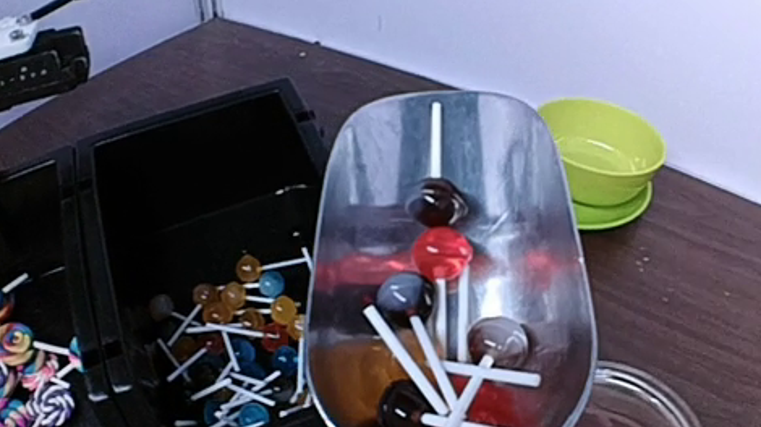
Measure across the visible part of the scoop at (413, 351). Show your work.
True span ≈ 5.6 cm
Edge pixels: (306, 359), (595, 338)
Span in pixels = √((595 − 306)² + (359 − 338)²) = 290 px
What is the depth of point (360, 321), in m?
0.118
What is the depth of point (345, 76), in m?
0.585
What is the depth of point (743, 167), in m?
0.472
